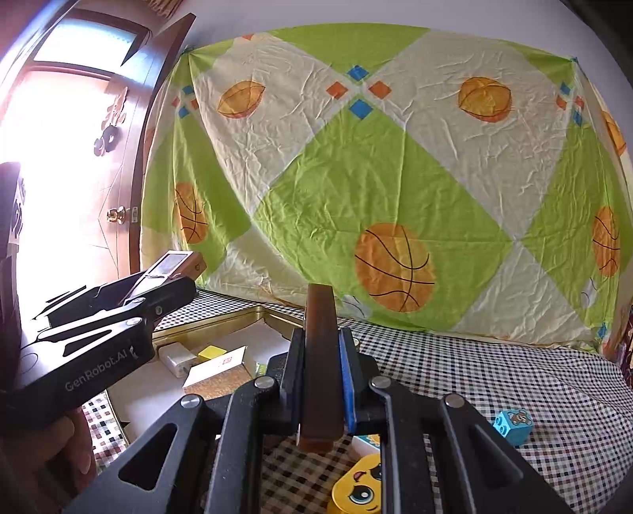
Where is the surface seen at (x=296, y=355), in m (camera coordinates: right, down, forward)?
(-0.009, 0.033, 0.093)

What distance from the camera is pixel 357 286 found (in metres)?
0.451

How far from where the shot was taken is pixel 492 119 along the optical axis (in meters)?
0.314

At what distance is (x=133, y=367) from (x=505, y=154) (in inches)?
22.12

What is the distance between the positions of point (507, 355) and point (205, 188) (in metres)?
0.765

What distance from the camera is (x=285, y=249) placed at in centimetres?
50.1

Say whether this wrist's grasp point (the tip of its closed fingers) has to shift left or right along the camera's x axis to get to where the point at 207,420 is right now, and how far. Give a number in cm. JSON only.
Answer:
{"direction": "left", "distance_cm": 3.7}

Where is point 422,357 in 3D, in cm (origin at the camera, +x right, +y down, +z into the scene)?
(16.8, 14.0, 35.5)

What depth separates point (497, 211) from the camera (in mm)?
346

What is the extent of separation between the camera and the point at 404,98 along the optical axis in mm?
365

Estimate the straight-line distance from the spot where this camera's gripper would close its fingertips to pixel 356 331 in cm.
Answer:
33.0

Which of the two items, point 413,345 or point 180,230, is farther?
point 180,230

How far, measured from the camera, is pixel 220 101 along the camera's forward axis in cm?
48.0

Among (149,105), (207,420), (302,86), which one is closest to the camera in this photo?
(207,420)

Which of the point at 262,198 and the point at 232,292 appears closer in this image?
the point at 262,198

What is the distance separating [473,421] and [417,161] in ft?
1.413

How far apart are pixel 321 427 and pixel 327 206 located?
41.2cm

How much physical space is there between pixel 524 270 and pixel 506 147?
0.239 metres

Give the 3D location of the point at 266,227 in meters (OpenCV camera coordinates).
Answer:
(-0.112, -0.096, 0.506)

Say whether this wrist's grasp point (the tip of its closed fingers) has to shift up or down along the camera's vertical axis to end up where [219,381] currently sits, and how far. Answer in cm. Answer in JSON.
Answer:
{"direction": "down", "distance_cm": 6.8}

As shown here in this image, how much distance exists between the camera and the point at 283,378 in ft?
0.264

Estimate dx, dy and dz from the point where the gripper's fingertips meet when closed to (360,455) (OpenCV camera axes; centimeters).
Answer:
(3.3, 11.8, 3.1)

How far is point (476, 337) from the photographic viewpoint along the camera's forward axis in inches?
15.62

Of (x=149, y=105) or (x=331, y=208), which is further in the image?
(x=149, y=105)

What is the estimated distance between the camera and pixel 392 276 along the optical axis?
425mm

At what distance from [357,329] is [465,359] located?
0.213m

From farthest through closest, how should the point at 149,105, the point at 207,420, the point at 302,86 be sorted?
1. the point at 149,105
2. the point at 302,86
3. the point at 207,420
